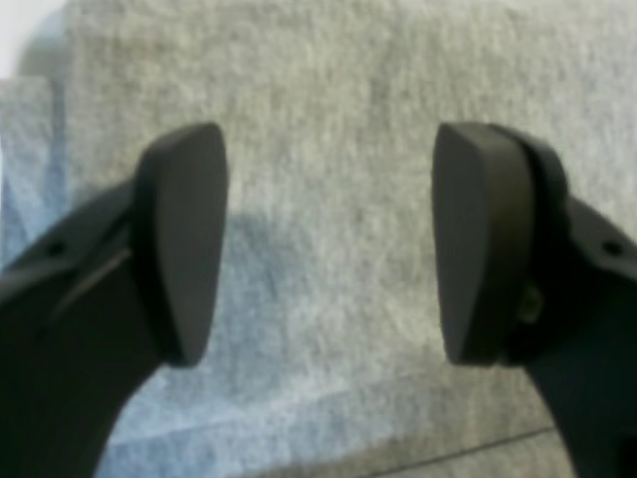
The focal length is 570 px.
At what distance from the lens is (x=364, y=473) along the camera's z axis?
0.461 feet

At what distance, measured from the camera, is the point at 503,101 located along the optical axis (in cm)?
14.4

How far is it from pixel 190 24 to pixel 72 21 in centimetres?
2.6

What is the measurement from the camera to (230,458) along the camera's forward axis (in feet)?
0.441

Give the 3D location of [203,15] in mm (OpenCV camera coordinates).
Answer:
(-28, -54, 134)

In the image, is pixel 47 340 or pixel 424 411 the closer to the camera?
pixel 47 340

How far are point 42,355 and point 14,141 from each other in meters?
0.073

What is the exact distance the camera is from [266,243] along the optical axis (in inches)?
5.22

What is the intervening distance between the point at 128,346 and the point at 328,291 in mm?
57

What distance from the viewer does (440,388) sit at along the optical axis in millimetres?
141

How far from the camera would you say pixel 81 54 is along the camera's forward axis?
0.126m

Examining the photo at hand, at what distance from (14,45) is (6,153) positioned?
2.9 cm

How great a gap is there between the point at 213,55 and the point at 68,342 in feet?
0.268

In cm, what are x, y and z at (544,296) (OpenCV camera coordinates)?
(3.4, 0.8, 8.4)

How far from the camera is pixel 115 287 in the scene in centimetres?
8.0

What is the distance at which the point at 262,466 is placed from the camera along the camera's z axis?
136mm

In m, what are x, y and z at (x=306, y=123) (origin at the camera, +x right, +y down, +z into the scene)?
(-0.003, -0.028, 0.136)

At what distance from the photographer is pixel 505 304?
0.083m

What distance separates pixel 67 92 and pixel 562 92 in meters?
0.123

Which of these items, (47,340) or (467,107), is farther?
(467,107)
